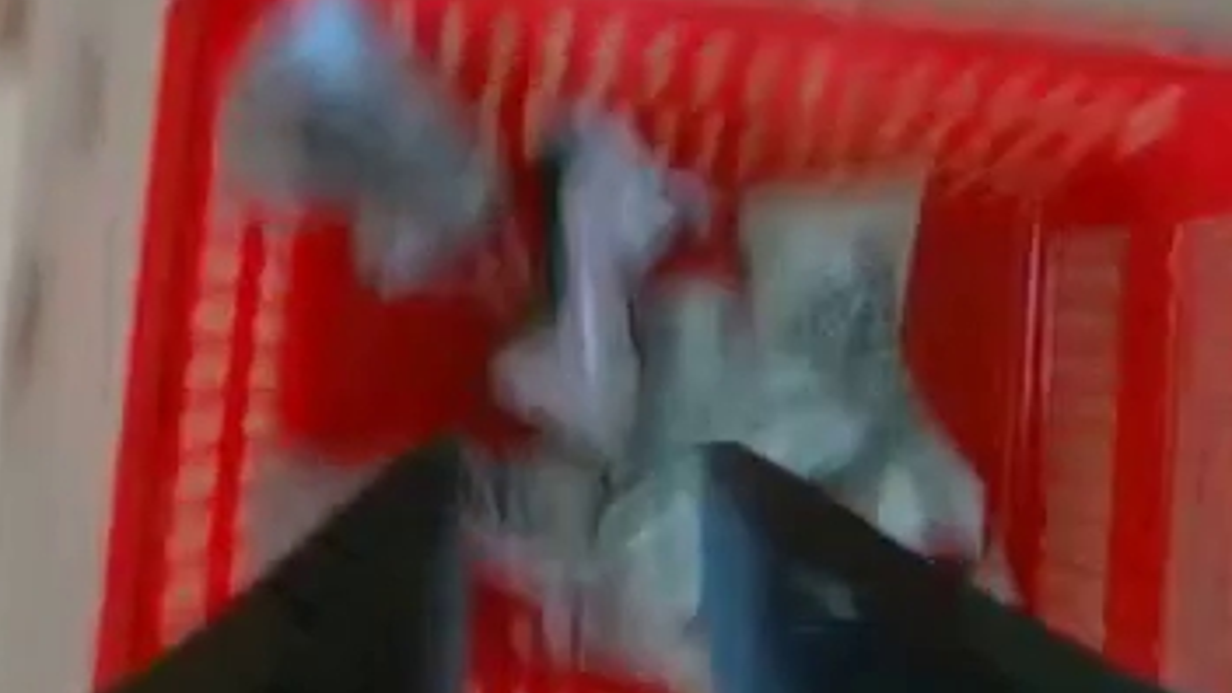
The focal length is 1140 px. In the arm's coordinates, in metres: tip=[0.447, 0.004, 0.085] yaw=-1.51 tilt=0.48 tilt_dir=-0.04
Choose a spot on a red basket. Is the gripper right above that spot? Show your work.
Red basket: at (1153, 229)
Spot straight below the gripper: (537, 483)
Offset right in the picture ≈ 0.092 m
Offset up in the picture ≈ 0.037 m
Picture right, in the arm's axes = (cos(yaw), sin(yaw)) = (cos(-1.51), sin(-1.51)) = (0.061, -0.998)
Picture up, in the arm's axes = (-sin(yaw), cos(yaw)) = (0.998, 0.061)
Move = offset right * picture right + offset up * picture up = 0.092 * (0.061, -0.998) + 0.037 * (0.998, 0.061) = (0.043, -0.090) m
New position = tip + move = (0.447, 0.004) + (0.043, -0.090) = (0.490, -0.086) m
Distance to move = sqrt(0.043^2 + (-0.090)^2) = 0.100 m
Lined up (within 0.02 m)? 0.100 >= 0.02, so no
